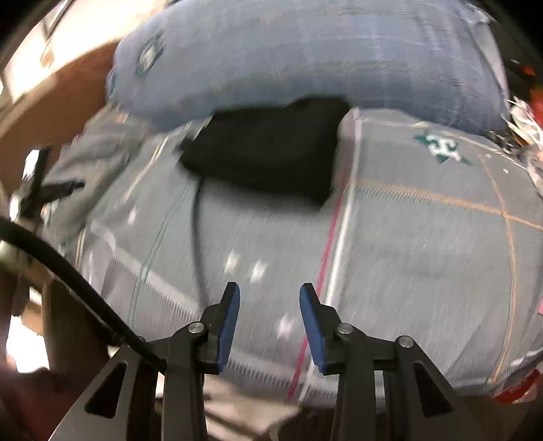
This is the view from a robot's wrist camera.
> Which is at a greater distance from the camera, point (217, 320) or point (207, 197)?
Point (207, 197).
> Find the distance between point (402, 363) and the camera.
0.05 m.
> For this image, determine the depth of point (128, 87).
0.46 m.
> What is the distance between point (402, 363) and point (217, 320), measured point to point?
0.07 m.
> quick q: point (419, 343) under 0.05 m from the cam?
No.
